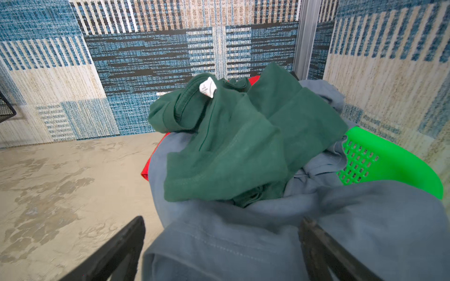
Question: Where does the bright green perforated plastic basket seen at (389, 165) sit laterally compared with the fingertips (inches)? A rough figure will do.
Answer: right: 8 in

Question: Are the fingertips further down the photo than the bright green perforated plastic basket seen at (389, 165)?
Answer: yes

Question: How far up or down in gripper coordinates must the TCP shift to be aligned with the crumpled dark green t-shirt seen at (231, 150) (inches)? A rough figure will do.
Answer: up: 1 in

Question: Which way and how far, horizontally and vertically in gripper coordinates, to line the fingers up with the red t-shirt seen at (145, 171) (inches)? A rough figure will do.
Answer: left: 3 in / down: 1 in

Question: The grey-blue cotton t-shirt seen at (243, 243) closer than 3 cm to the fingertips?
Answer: yes

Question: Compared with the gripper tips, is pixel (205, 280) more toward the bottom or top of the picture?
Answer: bottom

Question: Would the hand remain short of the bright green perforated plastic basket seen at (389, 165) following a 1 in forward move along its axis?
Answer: yes

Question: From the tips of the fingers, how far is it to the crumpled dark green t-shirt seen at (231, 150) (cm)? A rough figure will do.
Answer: 5 cm

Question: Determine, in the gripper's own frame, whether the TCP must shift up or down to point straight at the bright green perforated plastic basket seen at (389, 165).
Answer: down

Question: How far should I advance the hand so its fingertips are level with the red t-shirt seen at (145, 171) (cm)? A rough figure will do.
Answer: 9 cm

